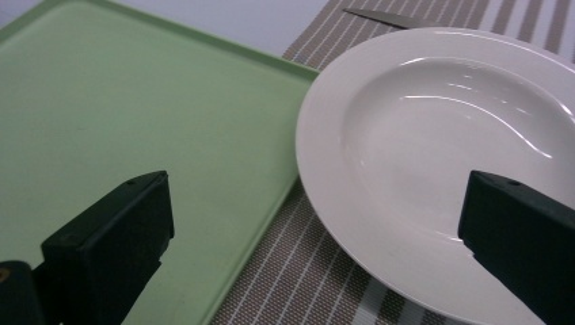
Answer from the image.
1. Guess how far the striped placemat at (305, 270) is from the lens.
0.185 m.
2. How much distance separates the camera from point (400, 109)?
0.231 m.
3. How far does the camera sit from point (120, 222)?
0.066 m.
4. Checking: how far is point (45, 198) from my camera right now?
0.225 m.
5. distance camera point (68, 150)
0.246 m.
